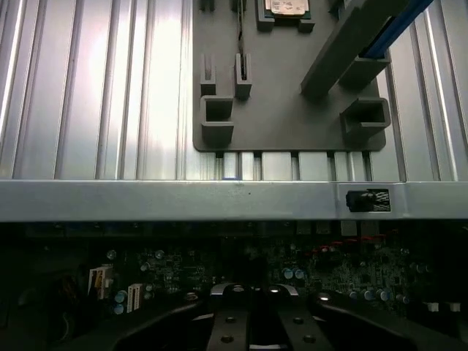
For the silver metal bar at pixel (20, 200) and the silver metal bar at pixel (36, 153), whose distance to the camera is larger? The silver metal bar at pixel (36, 153).
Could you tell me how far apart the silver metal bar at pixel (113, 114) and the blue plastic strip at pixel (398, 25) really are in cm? Approx. 28.2 cm.
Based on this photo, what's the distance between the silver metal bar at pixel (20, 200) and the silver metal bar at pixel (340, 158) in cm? Approx. 28.4 cm.
